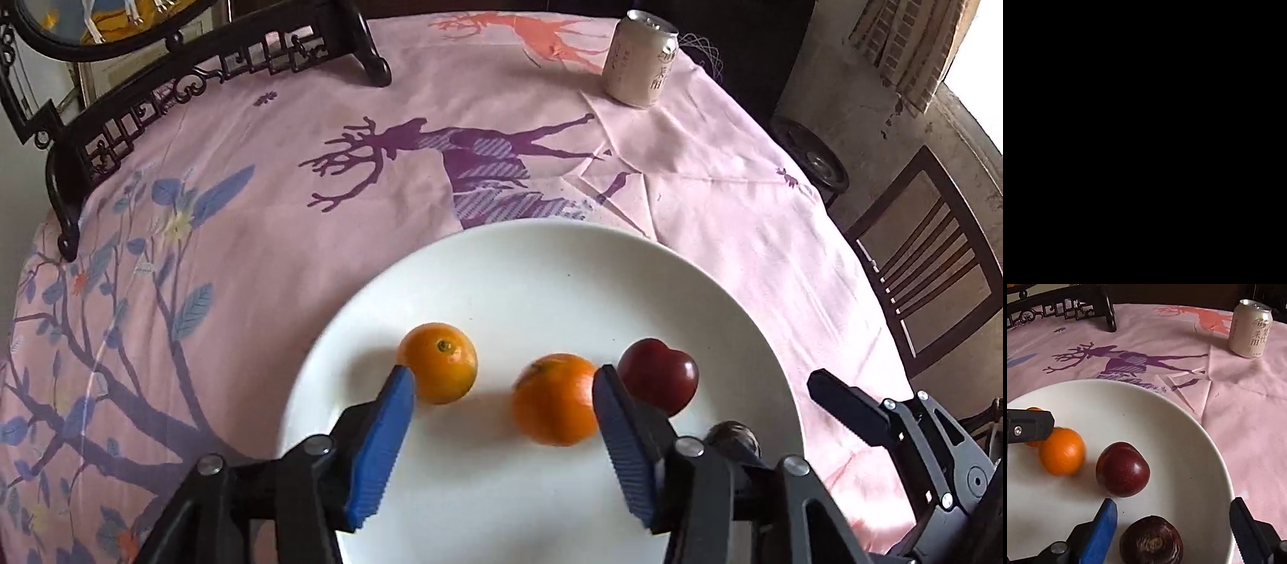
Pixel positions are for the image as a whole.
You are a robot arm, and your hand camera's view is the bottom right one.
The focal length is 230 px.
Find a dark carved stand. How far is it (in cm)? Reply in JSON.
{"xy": [1029, 309], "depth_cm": 35.0}
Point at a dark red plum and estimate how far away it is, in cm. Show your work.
Location: (1122, 474)
Endpoints: (1103, 450), (1139, 492)
Size in the image = sqrt((1139 - 1103)^2 + (492 - 450)^2) = 55 px
True size: about 3.9 cm
Depth = focal length * true size / size in the image = 230 * 3.9 / 55 = 16.3 cm
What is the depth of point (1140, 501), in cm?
17.0
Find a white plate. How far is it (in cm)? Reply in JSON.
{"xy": [1029, 521], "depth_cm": 14.8}
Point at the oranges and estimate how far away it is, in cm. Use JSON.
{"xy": [1062, 451], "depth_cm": 15.8}
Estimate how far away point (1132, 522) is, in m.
0.158
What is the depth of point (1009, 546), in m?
0.132
